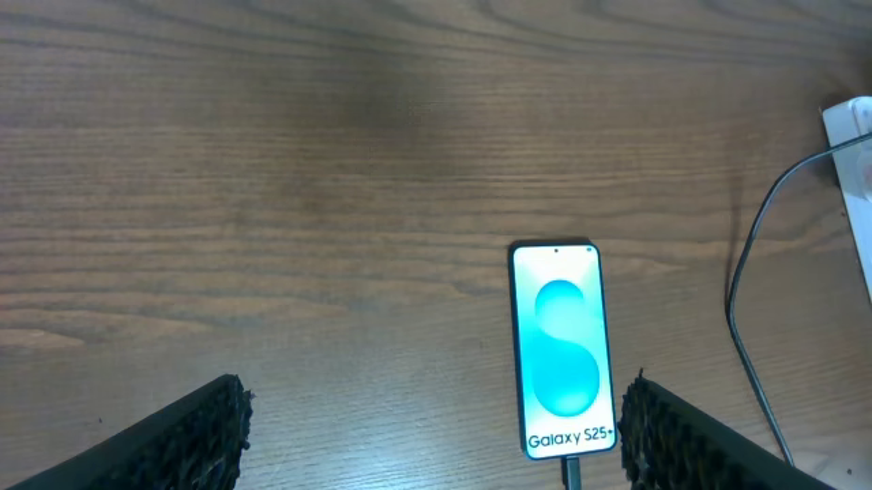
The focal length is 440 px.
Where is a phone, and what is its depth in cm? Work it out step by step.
Position in the image: (555, 270)
Opposite edges: (552, 241), (570, 454)
Size in pixels = √((570 − 552)² + (454 − 241)²) = 214 px
Physical size ≈ 15.7 cm
Depth = focal length × physical size ÷ size in pixels = 440 × 15.7 ÷ 214 = 32.3 cm
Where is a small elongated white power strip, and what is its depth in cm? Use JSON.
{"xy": [849, 116], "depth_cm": 42.2}
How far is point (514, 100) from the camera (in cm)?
36.5
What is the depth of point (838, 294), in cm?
41.4
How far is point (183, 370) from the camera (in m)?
0.280
